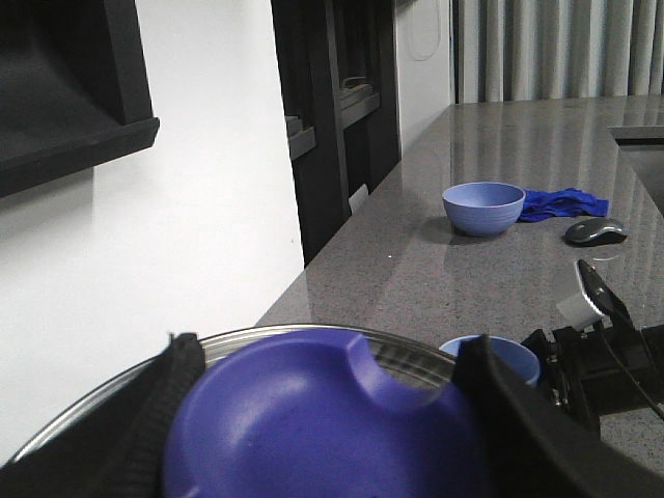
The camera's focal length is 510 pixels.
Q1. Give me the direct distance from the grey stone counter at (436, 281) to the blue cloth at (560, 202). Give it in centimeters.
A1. 37.0

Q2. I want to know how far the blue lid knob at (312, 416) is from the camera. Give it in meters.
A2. 0.108

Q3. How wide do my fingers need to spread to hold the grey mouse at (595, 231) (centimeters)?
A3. 4.7

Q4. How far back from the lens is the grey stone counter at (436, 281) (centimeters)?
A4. 78.7

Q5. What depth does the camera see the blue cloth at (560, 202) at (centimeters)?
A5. 99.1

